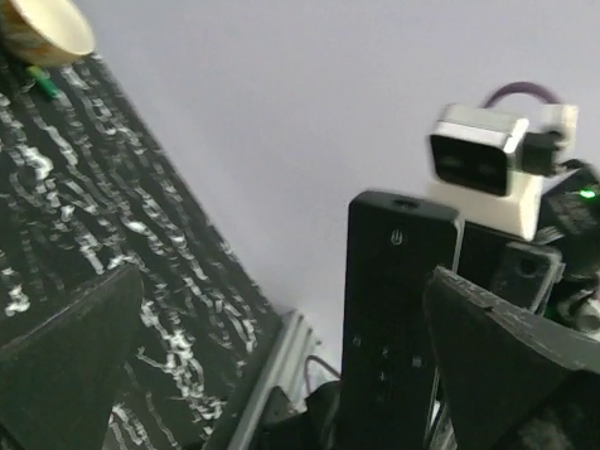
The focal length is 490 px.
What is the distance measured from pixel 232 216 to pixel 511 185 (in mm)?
640

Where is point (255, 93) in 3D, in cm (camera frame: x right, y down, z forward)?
(-7.2, -21.0, 78.1)

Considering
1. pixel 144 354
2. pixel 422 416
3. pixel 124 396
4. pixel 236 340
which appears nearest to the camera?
pixel 422 416

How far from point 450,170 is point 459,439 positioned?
0.527 ft

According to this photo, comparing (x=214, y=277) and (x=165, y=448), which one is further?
(x=214, y=277)

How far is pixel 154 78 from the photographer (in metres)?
0.800

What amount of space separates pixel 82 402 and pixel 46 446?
0.055ft

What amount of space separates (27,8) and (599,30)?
29.38 inches

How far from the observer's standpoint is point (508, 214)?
0.251 meters

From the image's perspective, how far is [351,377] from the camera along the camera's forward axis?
0.203m

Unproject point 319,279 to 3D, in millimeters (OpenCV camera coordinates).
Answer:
(34, 94, 865)

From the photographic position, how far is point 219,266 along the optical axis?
2.419 ft

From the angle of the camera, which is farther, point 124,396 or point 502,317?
point 124,396

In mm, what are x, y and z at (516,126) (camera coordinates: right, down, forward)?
(101, -46, 231)

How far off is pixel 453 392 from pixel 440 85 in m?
0.681

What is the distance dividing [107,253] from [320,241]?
0.392 metres

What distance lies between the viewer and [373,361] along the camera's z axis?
19.5cm

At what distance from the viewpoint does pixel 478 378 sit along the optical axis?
109 mm

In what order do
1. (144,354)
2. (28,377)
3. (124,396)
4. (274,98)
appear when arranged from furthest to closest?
(274,98), (144,354), (124,396), (28,377)

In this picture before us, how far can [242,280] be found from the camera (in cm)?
77.3

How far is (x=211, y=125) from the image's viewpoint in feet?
2.652

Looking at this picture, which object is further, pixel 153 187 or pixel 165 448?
pixel 153 187

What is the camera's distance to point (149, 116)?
2.560 feet
